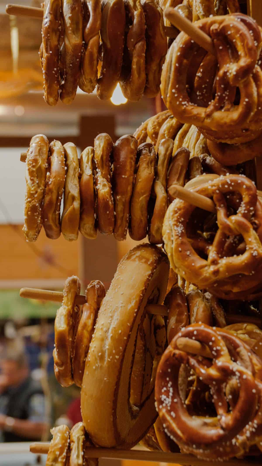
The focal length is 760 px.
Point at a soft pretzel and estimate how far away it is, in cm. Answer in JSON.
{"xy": [120, 352], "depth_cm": 99.0}
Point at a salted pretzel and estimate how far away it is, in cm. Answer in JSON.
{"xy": [35, 185], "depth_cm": 103.0}
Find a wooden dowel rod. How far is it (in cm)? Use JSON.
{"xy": [78, 299], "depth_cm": 108.2}
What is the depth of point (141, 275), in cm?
102.2
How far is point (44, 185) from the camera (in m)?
1.037
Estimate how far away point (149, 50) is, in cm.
107.3
